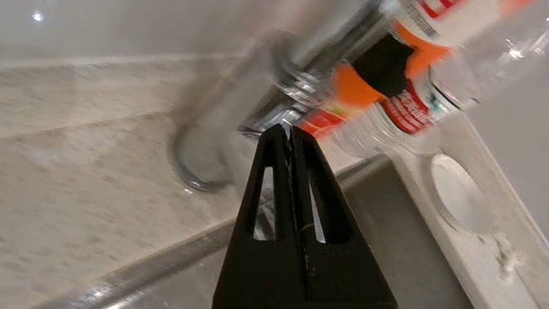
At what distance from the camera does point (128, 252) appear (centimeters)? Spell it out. Twenty centimetres.
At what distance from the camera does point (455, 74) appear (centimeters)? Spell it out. Twenty-five centimetres.
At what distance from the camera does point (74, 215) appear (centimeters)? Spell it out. Nineteen centimetres.
